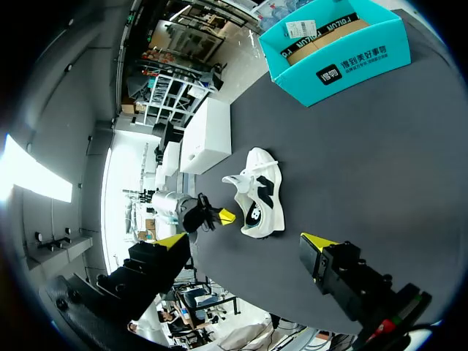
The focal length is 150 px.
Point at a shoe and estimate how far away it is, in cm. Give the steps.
Pixel: (257, 183)
Opposite edges: (246, 161), (272, 232)
Size in pixels = √((272 - 246)² + (232 - 161)²) = 76 px
Actual size ≈ 24.0 cm
Depth = focal length · actual size / size in pixels = 150 · 24.0 / 76 = 47.4 cm
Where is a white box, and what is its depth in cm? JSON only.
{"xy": [207, 134], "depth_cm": 63.3}
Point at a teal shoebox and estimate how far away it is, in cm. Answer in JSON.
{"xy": [324, 80], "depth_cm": 28.7}
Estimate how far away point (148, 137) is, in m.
4.23
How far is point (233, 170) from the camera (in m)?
0.68
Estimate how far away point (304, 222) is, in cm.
38.5
